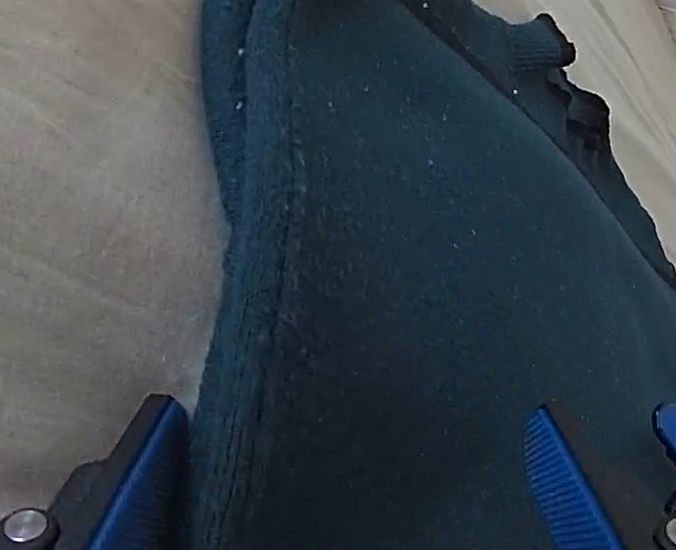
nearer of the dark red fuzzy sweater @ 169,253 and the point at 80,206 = Can't see any dark red fuzzy sweater.
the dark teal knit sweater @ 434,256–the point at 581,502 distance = 0.099 m.
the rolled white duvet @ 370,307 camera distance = Not in the image.
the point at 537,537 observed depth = 0.181 m.
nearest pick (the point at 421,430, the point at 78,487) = The point at 78,487.
